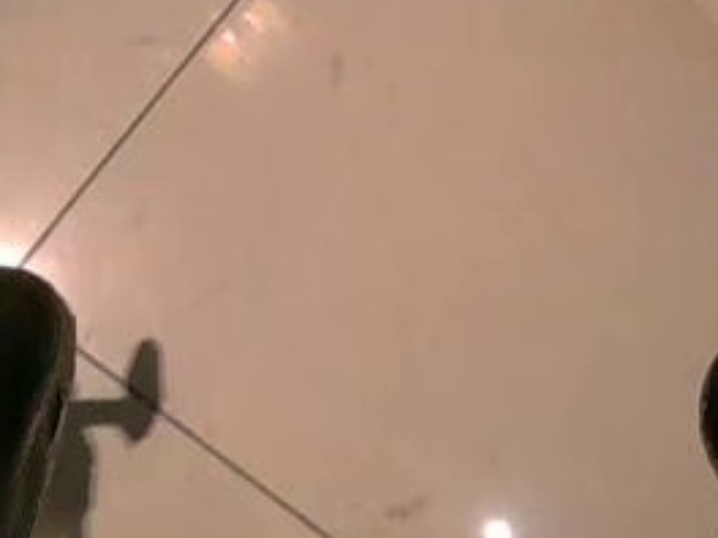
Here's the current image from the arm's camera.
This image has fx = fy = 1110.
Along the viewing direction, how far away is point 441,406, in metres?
Roughly 0.737 m

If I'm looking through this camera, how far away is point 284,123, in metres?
Roughly 0.716 m

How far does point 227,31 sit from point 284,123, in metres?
Roughly 0.069 m

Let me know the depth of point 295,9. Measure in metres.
Roughly 0.721 m

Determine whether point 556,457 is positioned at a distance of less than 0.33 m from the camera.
No

